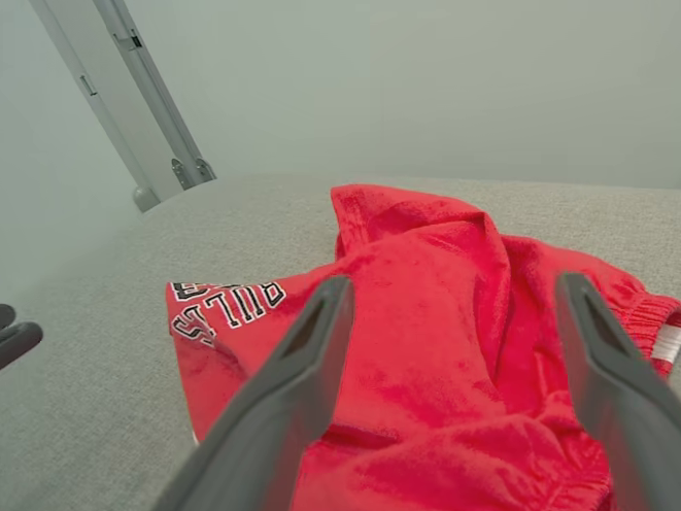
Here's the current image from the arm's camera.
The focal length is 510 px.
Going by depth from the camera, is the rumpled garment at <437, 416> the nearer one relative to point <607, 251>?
Yes.

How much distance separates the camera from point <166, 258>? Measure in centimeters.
Estimated at 48.3 cm.

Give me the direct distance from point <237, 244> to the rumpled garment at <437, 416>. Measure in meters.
approx 0.299 m

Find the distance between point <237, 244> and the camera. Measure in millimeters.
Somewhere near 457 mm.

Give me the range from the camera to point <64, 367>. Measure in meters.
0.389 m.

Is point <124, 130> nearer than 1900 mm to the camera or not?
Yes.

